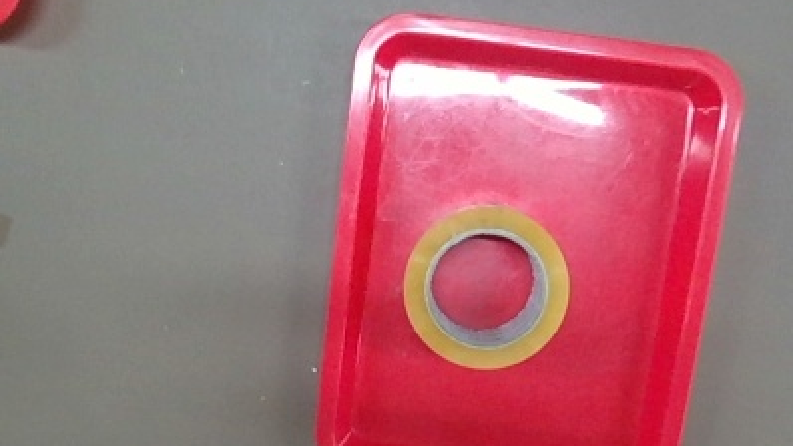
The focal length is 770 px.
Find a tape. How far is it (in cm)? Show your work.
Position in the image: (497, 347)
Endpoints: (405, 287), (568, 287)
Apparent size = 568 − 405 = 163 px
Actual size ≈ 11.6 cm
Depth = focal length × actual size ÷ apparent size = 770 × 11.6 ÷ 163 = 54.8 cm
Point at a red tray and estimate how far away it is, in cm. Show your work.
Position in the image: (602, 138)
Endpoints: (337, 241), (708, 288)
Apparent size = √((708 − 337)² + (288 − 241)²) = 374 px
Actual size ≈ 26.4 cm
Depth = focal length × actual size ÷ apparent size = 770 × 26.4 ÷ 374 = 54.4 cm
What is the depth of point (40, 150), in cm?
55.8
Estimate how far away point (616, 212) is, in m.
0.56
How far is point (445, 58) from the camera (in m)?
0.54
